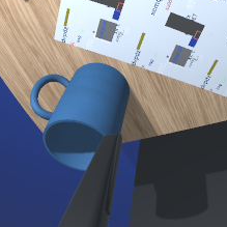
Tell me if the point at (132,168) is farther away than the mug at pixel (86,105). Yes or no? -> yes
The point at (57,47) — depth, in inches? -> about 13.7in
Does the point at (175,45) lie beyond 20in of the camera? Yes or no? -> no
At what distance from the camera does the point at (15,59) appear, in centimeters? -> about 37.4cm
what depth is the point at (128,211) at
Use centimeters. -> about 225.2cm
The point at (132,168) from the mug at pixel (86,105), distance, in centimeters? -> about 158.5cm
